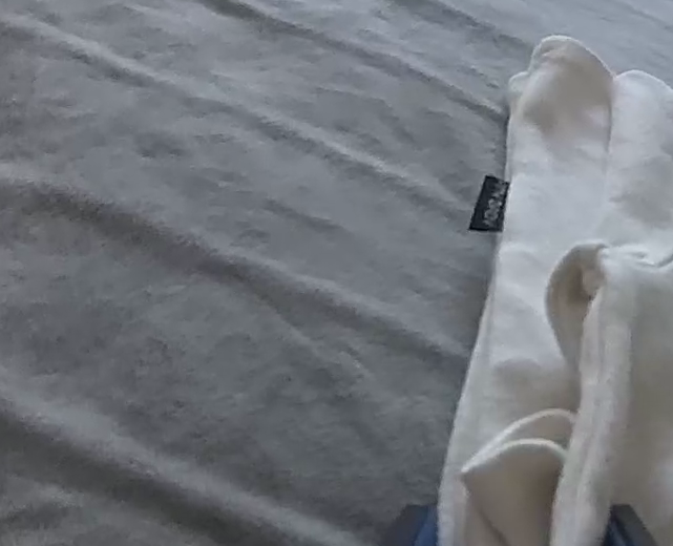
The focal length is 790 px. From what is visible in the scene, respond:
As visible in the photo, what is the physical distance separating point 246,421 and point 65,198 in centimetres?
7.0

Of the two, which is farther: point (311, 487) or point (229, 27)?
point (229, 27)

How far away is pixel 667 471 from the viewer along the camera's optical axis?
141 mm

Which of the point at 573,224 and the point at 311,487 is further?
the point at 573,224

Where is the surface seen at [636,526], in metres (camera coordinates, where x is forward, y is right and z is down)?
(0.115, 0.047, 0.041)

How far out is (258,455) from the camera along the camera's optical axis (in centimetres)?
15.1

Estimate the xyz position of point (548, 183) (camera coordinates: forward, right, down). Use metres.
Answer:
(0.214, 0.059, -0.026)

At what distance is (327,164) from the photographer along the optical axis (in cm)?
21.9

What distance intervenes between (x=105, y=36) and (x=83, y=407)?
0.414 feet

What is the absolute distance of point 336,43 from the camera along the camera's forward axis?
263 mm

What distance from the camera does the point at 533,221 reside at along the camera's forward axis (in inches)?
8.05

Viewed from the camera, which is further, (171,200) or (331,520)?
(171,200)

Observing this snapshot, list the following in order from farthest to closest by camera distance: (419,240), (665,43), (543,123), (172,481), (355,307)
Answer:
1. (665,43)
2. (543,123)
3. (419,240)
4. (355,307)
5. (172,481)

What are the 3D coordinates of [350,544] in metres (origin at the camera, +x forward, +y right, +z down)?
(0.143, 0.001, 0.051)

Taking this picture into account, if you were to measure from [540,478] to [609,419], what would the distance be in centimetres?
1.7

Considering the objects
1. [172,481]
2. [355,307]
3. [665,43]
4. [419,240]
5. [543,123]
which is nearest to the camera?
[172,481]

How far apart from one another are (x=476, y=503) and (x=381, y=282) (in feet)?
0.232

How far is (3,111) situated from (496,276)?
136 millimetres

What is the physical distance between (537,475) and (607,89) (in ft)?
0.514

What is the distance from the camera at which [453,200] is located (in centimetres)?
22.8

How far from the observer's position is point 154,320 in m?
0.164

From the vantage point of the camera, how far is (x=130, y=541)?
13.0cm

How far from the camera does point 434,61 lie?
0.915ft
